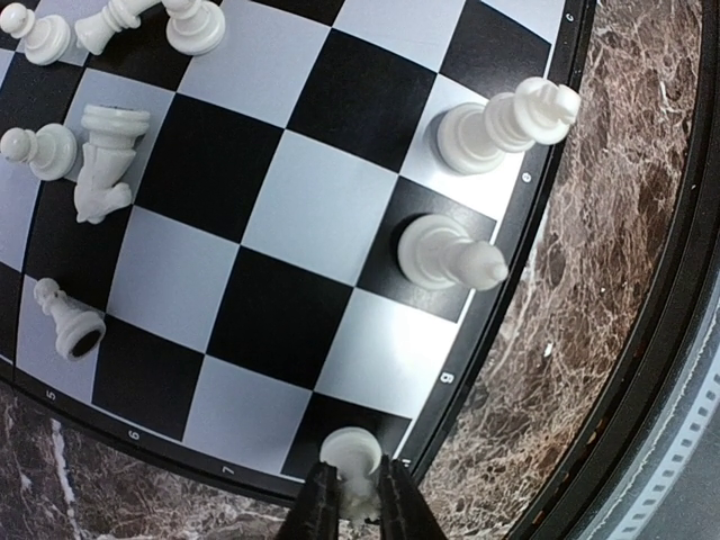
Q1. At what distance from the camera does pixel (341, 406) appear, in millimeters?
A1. ~106 millimeters.

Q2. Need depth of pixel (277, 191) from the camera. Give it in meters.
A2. ~0.094 meters.

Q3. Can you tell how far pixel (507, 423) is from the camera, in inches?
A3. ~5.3 inches.

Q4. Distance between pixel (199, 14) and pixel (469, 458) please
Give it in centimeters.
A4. ~17.0 centimeters.

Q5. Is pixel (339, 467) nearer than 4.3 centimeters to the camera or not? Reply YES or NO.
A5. NO.

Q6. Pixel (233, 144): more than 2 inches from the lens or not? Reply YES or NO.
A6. YES.

